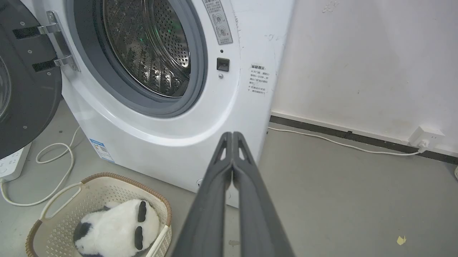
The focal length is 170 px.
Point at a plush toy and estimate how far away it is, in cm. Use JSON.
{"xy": [114, 228], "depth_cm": 41.5}
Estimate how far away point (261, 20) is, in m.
0.234
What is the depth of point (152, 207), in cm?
48.2
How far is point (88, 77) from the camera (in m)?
0.454
